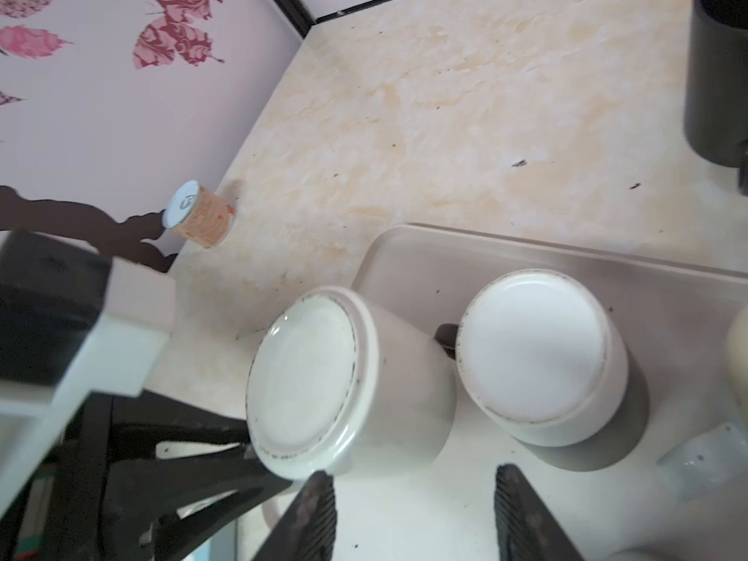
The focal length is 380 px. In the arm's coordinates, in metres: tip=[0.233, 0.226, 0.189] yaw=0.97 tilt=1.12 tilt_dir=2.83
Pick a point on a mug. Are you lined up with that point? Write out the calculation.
Mug: pixel (320, 383)
Spot straight below the gripper: (558, 513)
Error right in the picture ≈ -0.062 m
Error up in the picture ≈ 0.043 m
Picture right, in the arm's axes = (cos(yaw), sin(yaw)) = (cos(0.97), sin(0.97)) = (0.565, 0.825)
Picture up, in the arm's axes = (-sin(yaw), cos(yaw)) = (-0.825, 0.565)
Move = error right · picture right + error up · picture up = -0.062 · (0.565, 0.825) + 0.043 · (-0.825, 0.565) = (-0.071, -0.027) m
New position = tip + move = (0.233, 0.226) + (-0.071, -0.027) = (0.162, 0.199) m
Length of the move = √((-0.071)² + (-0.027)²) = 0.076 m
Lined up (within 0.02 m)? 0.076 ≥ 0.02, so no
